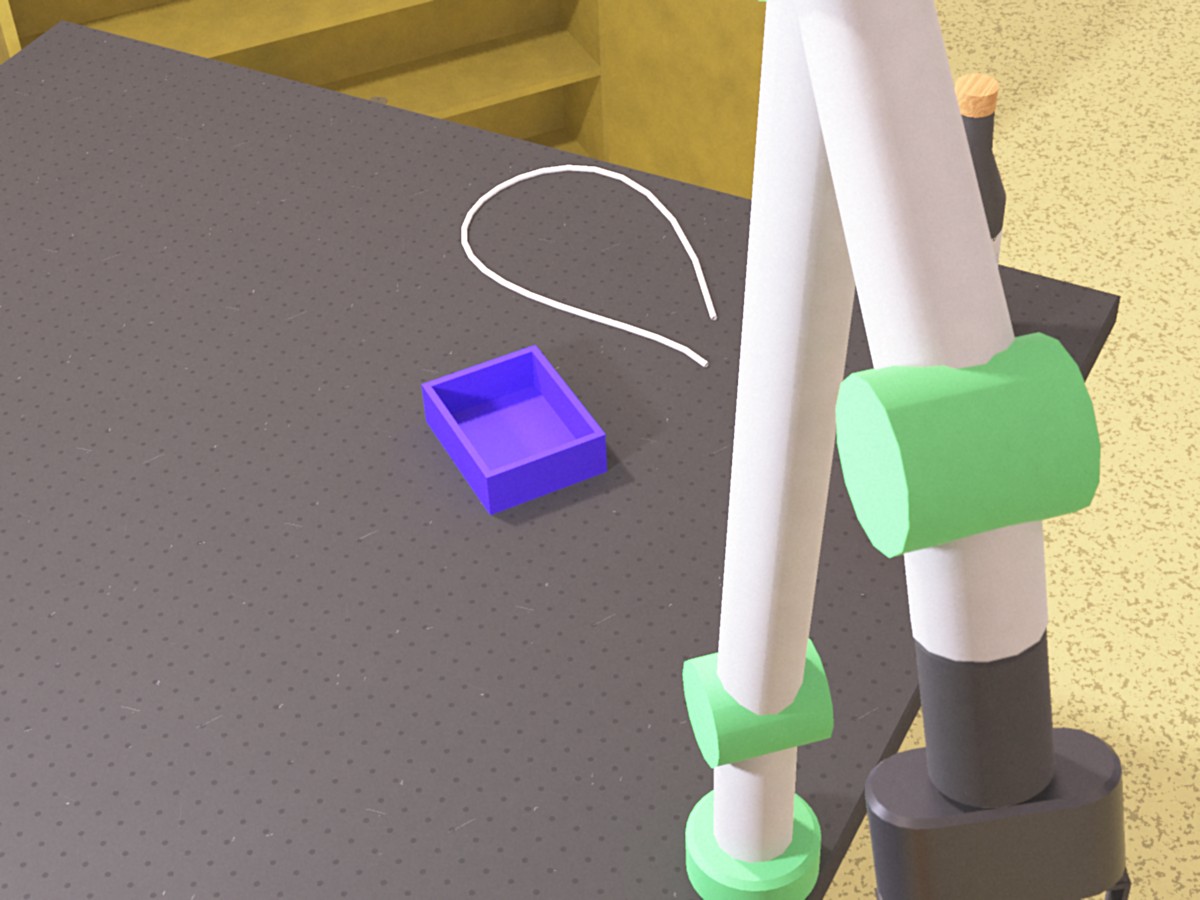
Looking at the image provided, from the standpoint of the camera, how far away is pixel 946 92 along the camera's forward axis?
2.081ft

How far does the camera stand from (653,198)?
165.2cm

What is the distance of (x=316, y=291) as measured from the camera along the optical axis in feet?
5.178

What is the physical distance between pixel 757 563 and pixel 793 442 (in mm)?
90

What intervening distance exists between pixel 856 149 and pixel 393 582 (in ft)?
2.489

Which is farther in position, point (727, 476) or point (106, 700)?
point (727, 476)

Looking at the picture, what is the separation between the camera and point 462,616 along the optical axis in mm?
1303

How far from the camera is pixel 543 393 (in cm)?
146.2

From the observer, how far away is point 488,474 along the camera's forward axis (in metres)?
1.353

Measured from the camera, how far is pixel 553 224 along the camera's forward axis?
1636 mm

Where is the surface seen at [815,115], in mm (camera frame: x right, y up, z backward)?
(80, 124, -714)

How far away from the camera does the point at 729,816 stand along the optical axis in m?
1.084

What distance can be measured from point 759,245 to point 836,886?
1.491m

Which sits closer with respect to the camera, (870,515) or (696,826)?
(870,515)

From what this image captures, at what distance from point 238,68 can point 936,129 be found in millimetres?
1328

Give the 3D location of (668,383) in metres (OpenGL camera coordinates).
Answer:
(0.053, 0.051, -1.476)

